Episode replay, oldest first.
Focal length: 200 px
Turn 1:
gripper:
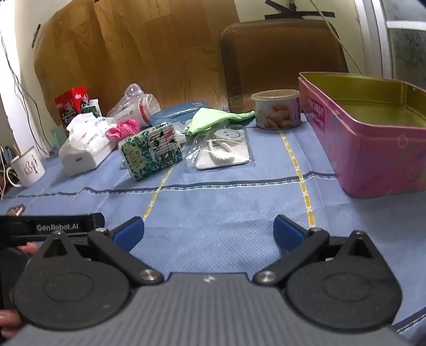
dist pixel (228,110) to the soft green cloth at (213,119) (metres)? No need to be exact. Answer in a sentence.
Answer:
Going straight from pixel (228,110) to the soft green cloth at (213,119) covers 0.19 m.
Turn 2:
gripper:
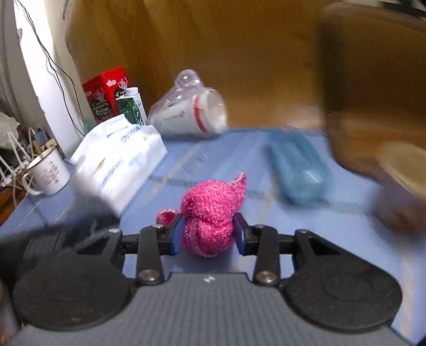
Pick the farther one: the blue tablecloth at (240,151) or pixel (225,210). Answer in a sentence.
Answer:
Of the blue tablecloth at (240,151) and pixel (225,210), the one sitting further away is the blue tablecloth at (240,151).
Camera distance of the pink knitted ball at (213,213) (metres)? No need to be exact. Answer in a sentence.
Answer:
The estimated depth of the pink knitted ball at (213,213) from the camera is 0.13 m.
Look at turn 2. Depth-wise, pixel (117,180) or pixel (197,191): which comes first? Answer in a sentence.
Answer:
Of pixel (117,180) and pixel (197,191), the camera is closer to pixel (197,191).
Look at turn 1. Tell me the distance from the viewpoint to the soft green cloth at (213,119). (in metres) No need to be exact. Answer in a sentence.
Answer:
The depth at the soft green cloth at (213,119) is 0.31 m.
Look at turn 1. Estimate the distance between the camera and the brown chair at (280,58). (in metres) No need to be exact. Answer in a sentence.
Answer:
The distance from the camera to the brown chair at (280,58) is 0.42 m.
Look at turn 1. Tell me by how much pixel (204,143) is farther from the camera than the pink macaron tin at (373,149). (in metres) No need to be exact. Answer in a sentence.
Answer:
Subtracting the depth of the pink macaron tin at (373,149) from that of pixel (204,143) gives 0.19 m.
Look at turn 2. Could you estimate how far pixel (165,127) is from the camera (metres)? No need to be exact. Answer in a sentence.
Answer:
The z-distance from the camera to pixel (165,127) is 0.39 m.
